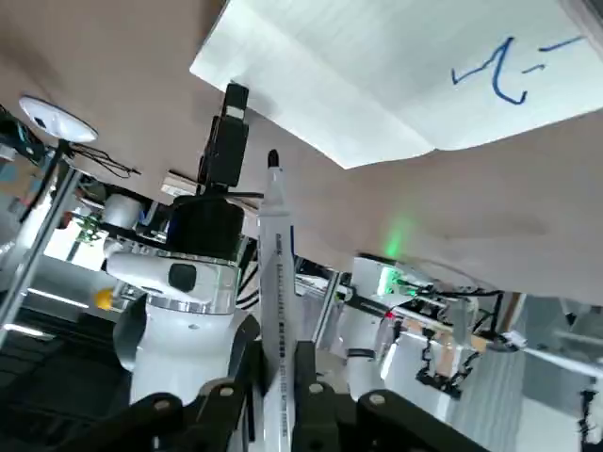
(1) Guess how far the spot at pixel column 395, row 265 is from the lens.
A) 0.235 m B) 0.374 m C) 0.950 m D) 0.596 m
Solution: C
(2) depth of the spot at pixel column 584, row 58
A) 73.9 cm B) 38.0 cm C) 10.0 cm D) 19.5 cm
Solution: D
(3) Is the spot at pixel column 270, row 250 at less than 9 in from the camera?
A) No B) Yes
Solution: B
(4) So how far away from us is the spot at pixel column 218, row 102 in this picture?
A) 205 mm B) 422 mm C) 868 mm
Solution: B
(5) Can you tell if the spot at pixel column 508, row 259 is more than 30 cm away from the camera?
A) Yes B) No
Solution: A
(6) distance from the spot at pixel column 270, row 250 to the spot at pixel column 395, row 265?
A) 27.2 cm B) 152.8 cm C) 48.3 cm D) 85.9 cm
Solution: D
